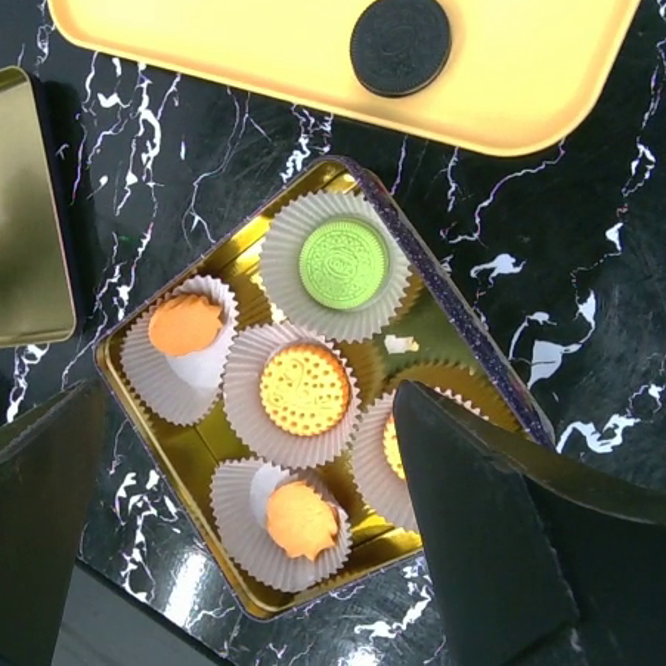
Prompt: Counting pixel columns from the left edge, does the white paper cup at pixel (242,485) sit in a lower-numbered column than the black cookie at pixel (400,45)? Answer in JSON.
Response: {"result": "yes"}

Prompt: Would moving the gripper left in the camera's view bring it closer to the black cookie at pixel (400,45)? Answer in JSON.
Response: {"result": "no"}

